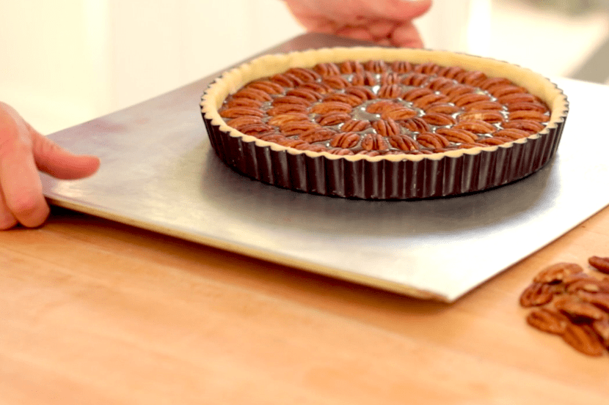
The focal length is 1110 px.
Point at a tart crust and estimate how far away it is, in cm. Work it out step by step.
Position in the image: (395, 165)
Edge pixels: (209, 132), (559, 138)
Size in pixels = sqrt((559 - 209)**2 + (138 - 132)**2) = 350 px
Real size ~ 23.7 cm
Depth = focal length * real size / size in pixels = 1110 * 23.7 / 350 = 75.2 cm
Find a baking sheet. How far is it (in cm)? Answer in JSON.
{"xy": [362, 229], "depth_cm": 70.7}
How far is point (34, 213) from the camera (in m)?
0.716
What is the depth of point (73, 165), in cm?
74.6
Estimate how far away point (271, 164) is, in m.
0.753
